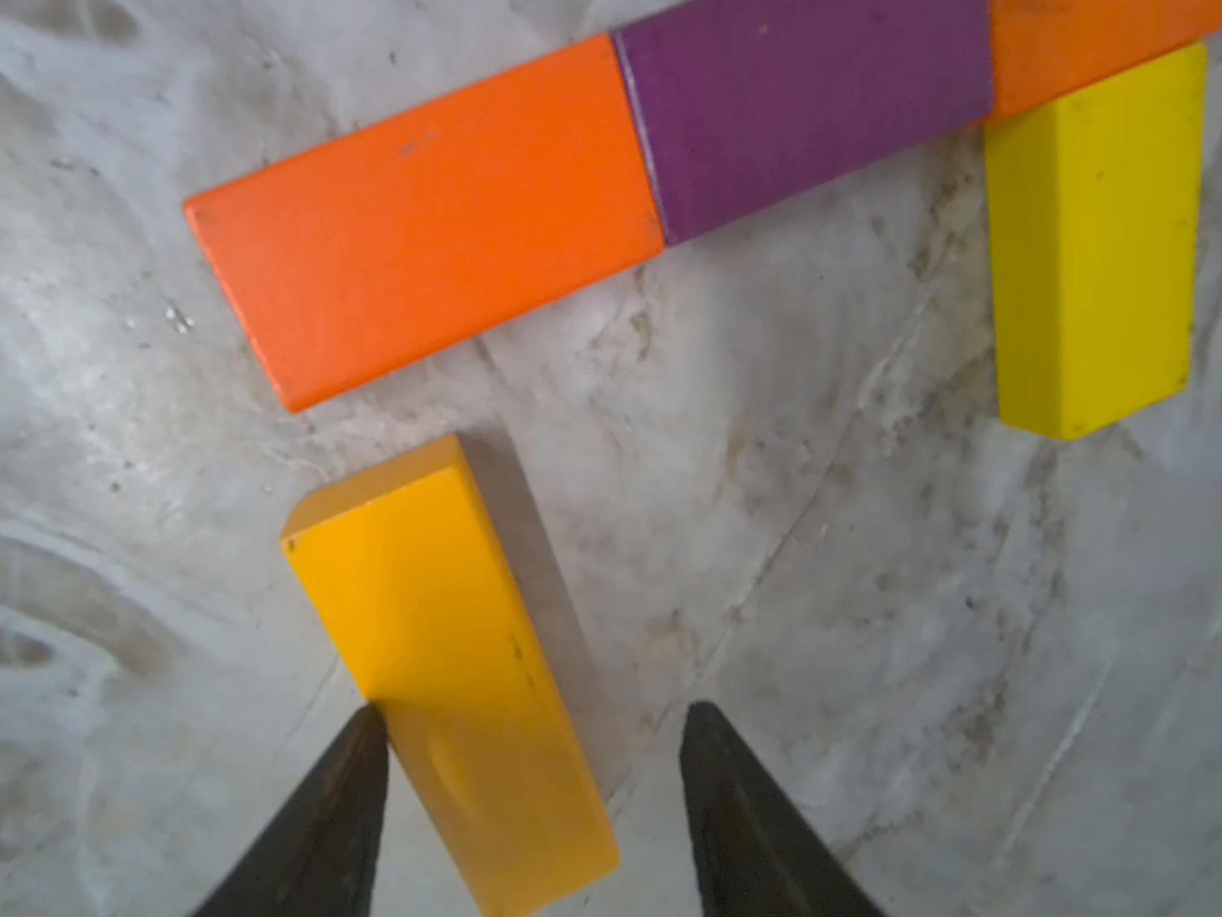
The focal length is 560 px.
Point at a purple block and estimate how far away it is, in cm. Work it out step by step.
Position in the image: (804, 94)
Edge pixels: (639, 139), (987, 5)
Span in the image = √((987 − 639)² + (139 − 5)²) = 373 px
Physical span ≈ 5.8 cm
Depth = focal length × physical span ÷ span in the image = 560 × 5.8 ÷ 373 = 8.7 cm
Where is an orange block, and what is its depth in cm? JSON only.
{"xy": [428, 217], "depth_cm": 7.6}
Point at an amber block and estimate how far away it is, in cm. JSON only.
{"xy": [445, 654], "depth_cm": 9.4}
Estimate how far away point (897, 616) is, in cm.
13.3
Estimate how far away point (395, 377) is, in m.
0.095
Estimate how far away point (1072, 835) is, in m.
0.171
